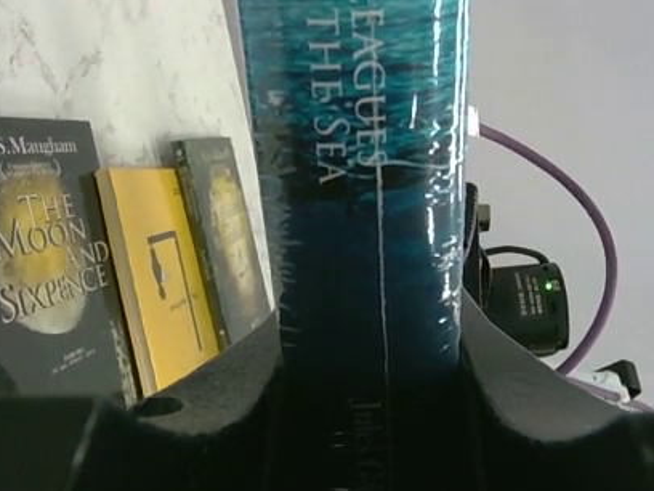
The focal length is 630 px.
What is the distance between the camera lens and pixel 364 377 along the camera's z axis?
8.9cm

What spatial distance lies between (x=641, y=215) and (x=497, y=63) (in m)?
0.27

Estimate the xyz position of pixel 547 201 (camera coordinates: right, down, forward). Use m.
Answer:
(0.289, -0.058, 0.799)

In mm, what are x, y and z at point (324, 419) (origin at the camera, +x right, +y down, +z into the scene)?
(0, 25, 93)

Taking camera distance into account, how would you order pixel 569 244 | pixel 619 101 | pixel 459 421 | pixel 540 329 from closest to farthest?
1. pixel 459 421
2. pixel 540 329
3. pixel 619 101
4. pixel 569 244

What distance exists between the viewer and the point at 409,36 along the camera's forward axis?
0.240ft

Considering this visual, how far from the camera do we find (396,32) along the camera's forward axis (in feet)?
0.24

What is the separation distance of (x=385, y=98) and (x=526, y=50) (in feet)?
2.50

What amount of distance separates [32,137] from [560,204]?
62.4 cm

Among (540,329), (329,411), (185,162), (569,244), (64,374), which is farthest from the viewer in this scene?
(569,244)

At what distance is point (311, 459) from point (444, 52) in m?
0.06

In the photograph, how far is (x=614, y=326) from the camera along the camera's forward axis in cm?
81.0

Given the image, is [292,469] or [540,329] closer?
[292,469]

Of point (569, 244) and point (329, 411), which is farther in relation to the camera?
point (569, 244)

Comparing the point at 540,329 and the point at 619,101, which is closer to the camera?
the point at 540,329

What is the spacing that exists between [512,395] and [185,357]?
483 mm

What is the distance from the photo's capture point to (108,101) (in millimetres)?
532

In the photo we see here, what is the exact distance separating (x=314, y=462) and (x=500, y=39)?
76.5 centimetres

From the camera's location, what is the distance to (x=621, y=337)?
81.1 centimetres

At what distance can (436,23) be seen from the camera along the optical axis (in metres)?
0.07

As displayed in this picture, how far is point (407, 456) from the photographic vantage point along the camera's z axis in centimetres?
9.4

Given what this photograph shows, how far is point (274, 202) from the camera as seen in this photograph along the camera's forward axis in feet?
0.28

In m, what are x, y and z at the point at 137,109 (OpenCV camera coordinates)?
(-0.170, -0.122, 0.574)
